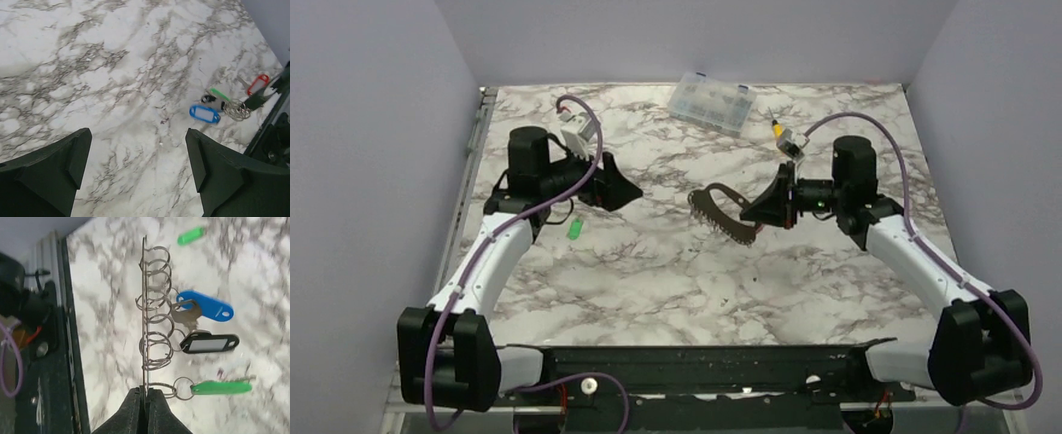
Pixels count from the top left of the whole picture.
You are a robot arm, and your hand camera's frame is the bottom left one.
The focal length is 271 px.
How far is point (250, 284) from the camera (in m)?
0.377
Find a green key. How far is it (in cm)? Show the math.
Position in the image: (221, 388)
Edge pixels: (190, 388), (251, 387)
Size in pixels = √((251 − 190)² + (388 − 387)²) = 61 px
Actual size ≈ 7.6 cm
Distance from the camera = focal length × actual size ÷ size in pixels = 271 × 7.6 ÷ 61 = 33.8 cm
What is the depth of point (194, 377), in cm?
35.8
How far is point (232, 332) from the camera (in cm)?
35.9
